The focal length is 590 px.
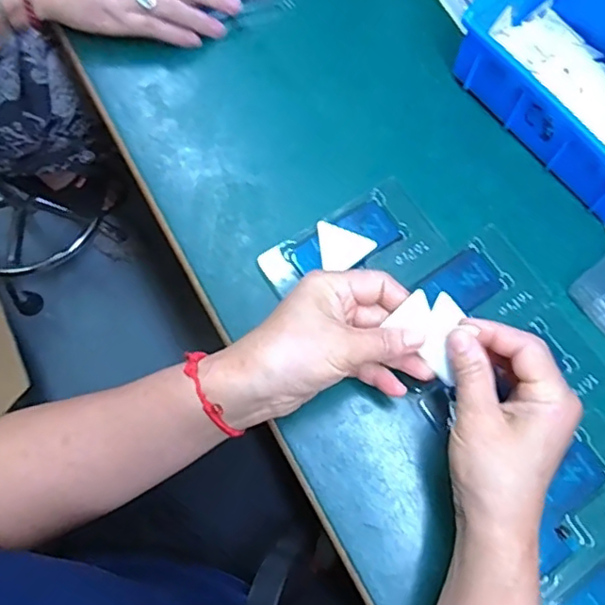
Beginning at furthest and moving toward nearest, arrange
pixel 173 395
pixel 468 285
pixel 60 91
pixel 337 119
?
pixel 60 91, pixel 337 119, pixel 468 285, pixel 173 395

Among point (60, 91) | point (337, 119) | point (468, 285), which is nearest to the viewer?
point (468, 285)

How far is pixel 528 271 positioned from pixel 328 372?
19.0 cm

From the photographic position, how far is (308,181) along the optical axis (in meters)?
0.465

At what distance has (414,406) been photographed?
0.412 m

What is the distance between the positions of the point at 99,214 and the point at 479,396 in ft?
3.102

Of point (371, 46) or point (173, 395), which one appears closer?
point (173, 395)

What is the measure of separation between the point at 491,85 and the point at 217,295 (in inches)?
10.44

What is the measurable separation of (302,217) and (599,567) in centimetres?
32.1

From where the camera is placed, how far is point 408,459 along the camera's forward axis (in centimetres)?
40.4

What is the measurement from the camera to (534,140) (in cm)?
44.7

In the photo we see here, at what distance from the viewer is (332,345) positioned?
0.338 meters

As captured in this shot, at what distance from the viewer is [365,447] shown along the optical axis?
41.0 cm

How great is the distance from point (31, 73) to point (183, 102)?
0.296m

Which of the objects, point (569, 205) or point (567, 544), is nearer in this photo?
point (567, 544)

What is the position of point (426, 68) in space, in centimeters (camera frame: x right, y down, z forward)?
(10.7, -20.1, 50.3)

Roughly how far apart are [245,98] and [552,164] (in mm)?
251

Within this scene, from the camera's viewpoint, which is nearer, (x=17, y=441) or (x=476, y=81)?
(x=17, y=441)

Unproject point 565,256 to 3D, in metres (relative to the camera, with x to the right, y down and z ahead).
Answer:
(0.203, -0.035, 0.439)

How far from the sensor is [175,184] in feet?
1.525

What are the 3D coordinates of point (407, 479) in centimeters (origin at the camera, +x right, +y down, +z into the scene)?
(7.2, 12.1, 40.0)

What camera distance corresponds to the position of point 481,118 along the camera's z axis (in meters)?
0.484

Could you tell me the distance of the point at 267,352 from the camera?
0.340 metres
